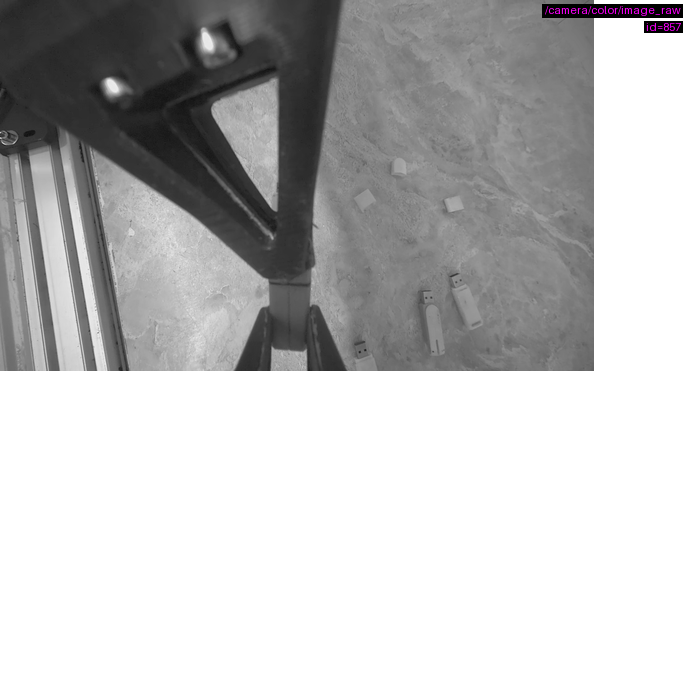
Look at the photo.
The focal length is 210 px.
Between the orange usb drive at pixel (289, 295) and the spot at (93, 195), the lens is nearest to the orange usb drive at pixel (289, 295).
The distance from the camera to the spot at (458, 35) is thirteen inches.
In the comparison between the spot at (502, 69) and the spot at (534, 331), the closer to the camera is the spot at (534, 331).
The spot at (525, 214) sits ten inches from the camera.
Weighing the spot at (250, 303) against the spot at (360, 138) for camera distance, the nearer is the spot at (250, 303).
